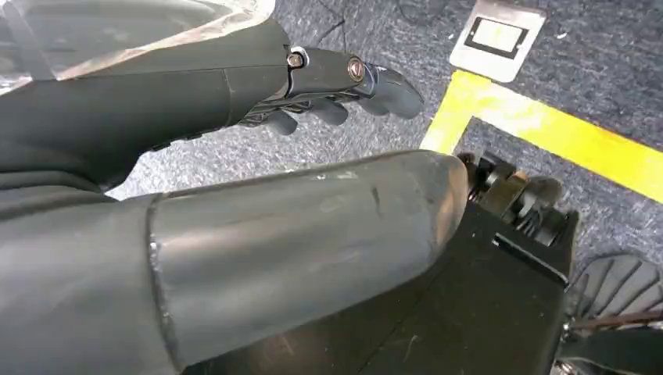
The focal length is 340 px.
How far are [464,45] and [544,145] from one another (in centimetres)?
22.8

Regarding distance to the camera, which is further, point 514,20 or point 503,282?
point 514,20

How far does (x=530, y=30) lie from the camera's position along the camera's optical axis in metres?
0.56

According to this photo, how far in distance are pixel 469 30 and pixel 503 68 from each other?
9.6 cm

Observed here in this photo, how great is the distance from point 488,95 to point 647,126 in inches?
8.96

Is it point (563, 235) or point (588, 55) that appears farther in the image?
point (588, 55)

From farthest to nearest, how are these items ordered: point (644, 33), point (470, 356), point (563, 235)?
point (644, 33) > point (563, 235) > point (470, 356)

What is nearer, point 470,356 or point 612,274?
point 470,356

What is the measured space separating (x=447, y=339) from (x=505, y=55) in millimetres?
596

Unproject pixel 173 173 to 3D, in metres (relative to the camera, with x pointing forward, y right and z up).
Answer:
(0.985, -0.483, 0.048)

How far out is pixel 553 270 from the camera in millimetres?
152

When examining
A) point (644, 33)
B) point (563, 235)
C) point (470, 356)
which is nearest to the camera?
point (470, 356)

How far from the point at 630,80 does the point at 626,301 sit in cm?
32.9

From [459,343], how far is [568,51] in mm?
598

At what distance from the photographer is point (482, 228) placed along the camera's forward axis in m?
0.16

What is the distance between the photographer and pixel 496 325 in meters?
0.12

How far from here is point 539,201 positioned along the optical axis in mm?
201

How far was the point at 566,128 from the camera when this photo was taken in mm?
533

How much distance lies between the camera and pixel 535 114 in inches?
21.82

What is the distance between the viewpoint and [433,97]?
2.076ft

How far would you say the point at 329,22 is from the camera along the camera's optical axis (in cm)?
74.3

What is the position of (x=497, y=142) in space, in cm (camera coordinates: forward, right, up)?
(58.1, 27.9, 8.2)

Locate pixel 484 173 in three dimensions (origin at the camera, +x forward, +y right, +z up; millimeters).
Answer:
(220, 97, 10)
